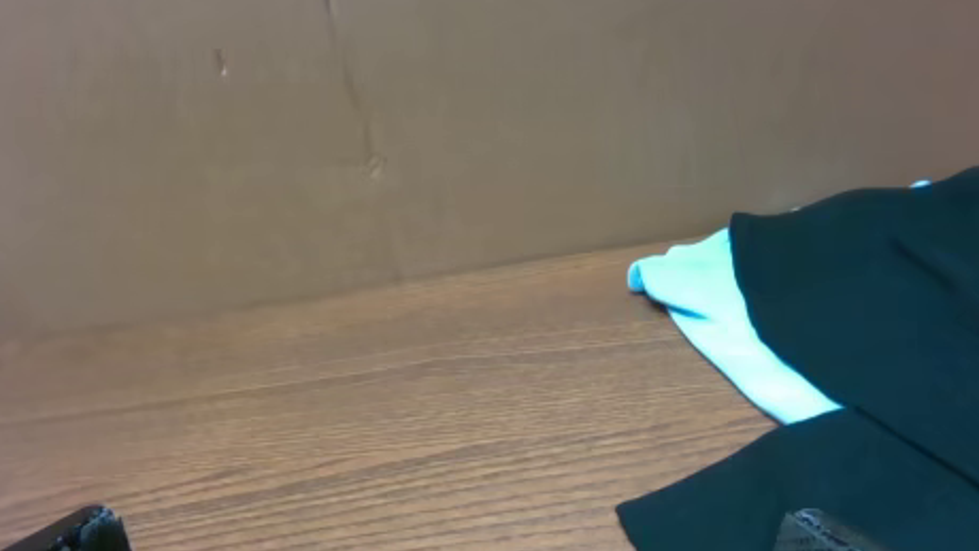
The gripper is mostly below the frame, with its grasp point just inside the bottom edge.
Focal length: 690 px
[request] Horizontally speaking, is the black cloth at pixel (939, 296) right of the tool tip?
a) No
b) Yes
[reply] b
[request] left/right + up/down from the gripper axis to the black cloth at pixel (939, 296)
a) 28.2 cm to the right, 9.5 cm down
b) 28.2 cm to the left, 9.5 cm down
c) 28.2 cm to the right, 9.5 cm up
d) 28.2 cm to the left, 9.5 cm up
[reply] a
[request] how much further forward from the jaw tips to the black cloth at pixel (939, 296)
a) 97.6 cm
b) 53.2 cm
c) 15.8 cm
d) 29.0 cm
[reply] d
